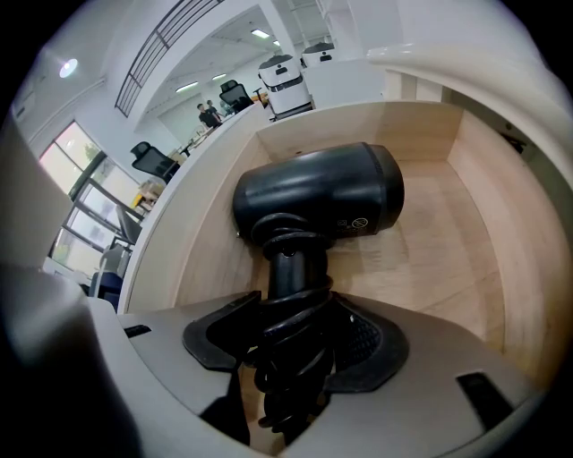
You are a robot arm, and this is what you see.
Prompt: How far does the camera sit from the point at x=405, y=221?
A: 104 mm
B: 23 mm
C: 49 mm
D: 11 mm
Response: A

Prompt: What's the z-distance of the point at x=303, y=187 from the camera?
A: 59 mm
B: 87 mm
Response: B

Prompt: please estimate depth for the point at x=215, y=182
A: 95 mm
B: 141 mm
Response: A

